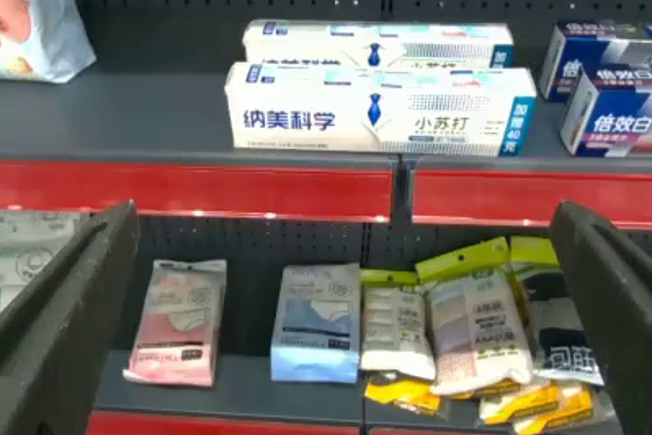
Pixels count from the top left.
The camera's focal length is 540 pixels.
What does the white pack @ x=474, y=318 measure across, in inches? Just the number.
4.6

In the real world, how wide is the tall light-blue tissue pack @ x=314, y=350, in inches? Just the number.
4.6

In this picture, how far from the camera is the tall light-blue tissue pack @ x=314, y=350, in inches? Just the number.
28.4

